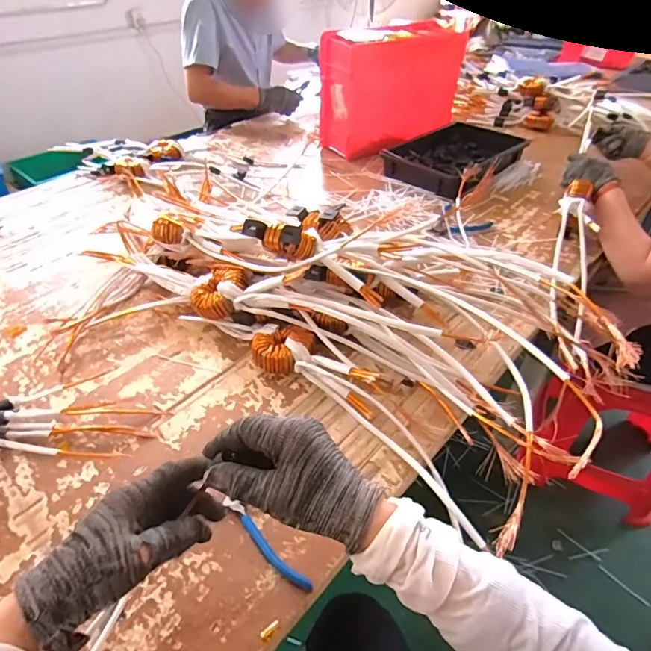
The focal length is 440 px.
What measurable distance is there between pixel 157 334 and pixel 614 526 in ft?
4.268

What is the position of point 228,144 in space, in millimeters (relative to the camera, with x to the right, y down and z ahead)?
(-299, -556, 1361)

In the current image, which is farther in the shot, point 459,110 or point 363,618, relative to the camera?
point 459,110

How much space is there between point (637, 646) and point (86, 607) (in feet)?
4.266

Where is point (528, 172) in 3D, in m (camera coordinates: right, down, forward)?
(0.550, -0.415, 1.199)

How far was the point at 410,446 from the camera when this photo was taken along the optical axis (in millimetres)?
566

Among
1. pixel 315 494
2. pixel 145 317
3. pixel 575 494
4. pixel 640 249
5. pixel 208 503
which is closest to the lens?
pixel 315 494

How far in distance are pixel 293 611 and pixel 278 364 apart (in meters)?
0.304

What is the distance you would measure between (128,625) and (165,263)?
593 millimetres

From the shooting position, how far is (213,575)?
0.456 metres

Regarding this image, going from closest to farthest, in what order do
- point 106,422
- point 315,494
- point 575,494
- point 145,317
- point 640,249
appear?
point 315,494 → point 106,422 → point 145,317 → point 640,249 → point 575,494

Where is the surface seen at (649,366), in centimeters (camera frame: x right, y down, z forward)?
(74.8, 9.4, 102.2)

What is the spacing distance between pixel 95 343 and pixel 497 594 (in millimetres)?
667

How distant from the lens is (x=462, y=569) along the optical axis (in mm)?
295

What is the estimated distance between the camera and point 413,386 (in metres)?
0.645

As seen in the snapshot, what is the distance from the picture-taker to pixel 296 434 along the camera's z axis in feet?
1.043

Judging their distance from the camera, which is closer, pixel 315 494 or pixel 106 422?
pixel 315 494

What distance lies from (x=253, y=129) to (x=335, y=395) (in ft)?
3.861

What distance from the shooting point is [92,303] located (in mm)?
744

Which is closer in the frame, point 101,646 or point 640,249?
point 101,646

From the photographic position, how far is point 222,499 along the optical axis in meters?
0.506

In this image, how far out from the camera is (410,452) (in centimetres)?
56.2

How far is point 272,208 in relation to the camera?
106.6cm
